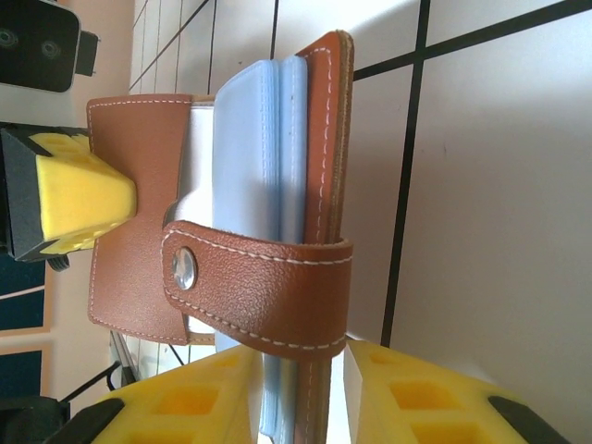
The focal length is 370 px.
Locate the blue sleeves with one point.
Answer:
(259, 139)

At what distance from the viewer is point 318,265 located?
0.067 metres

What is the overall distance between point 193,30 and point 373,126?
25.8 centimetres

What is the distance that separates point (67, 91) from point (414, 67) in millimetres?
183

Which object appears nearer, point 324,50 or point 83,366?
point 324,50

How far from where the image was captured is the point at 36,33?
177mm

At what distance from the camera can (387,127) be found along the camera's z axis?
4.91 inches

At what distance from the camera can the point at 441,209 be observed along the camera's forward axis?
10.6 centimetres

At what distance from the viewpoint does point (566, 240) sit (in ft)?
0.260

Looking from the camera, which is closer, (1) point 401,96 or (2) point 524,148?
(2) point 524,148

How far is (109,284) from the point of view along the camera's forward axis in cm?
16.0

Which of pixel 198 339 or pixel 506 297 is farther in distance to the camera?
pixel 198 339

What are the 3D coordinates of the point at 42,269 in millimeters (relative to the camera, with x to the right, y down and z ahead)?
(-437, 75, 624)

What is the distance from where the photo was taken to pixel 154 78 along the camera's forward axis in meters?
0.443

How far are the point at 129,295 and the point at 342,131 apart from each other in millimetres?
125

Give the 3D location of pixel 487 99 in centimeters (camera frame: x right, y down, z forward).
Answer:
(5.1, -3.3, 9.5)

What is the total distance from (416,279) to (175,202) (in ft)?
0.309

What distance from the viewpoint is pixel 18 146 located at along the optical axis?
0.145 m
